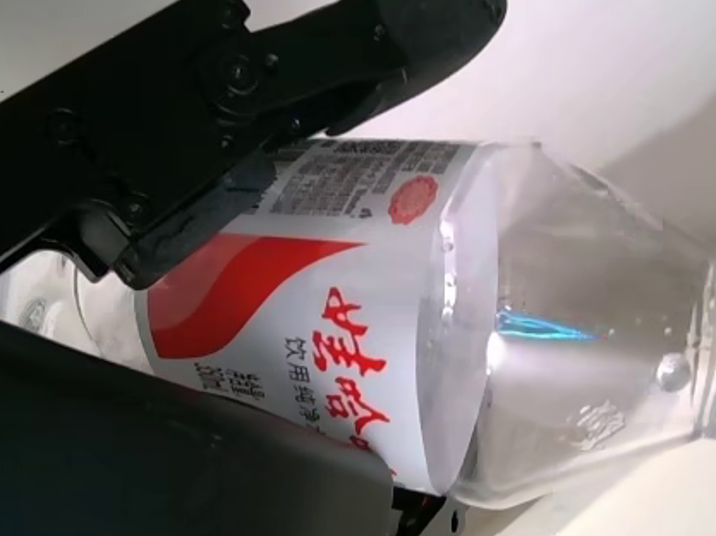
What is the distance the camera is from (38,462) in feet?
0.18

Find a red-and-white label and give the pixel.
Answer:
(301, 337)

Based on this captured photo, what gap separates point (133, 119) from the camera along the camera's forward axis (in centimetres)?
7.5

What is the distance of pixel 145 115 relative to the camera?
76 mm

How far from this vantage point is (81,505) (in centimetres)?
5.7

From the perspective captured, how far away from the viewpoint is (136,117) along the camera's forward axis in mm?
75
